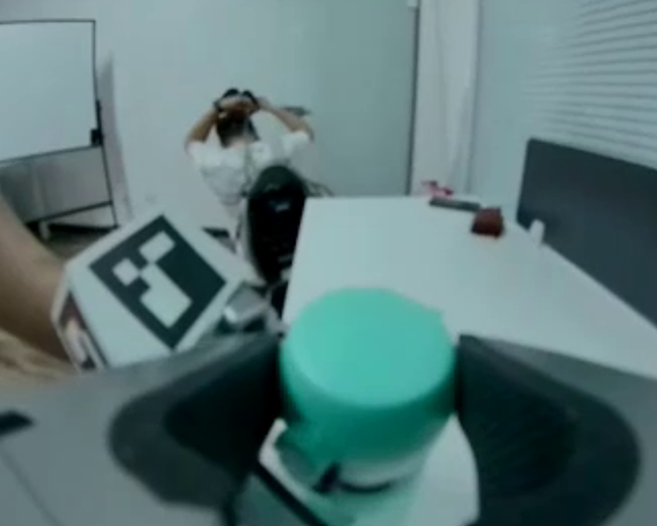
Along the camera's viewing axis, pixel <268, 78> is 190.5 cm out.
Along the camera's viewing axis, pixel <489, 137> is 88.2 cm out.
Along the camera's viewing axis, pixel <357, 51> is 168.9 cm out.
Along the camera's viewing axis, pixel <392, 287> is 56.3 cm out.
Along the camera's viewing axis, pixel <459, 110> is 209.9 cm out.
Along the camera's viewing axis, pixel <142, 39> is 178.6 cm out.
